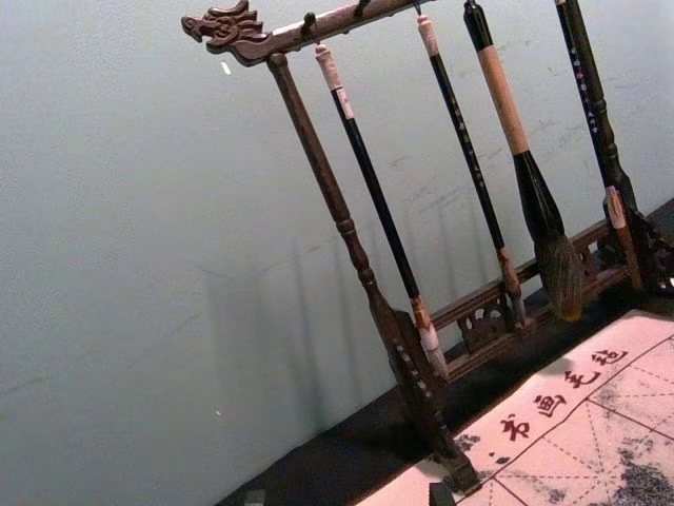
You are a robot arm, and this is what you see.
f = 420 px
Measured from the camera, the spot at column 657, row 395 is 20.9cm away.
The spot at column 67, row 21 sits 30.5cm from the camera.
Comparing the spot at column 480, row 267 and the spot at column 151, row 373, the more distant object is the spot at column 480, row 267.
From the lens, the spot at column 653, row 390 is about 21.2cm away.
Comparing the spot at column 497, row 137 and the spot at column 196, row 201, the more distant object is the spot at column 497, row 137.
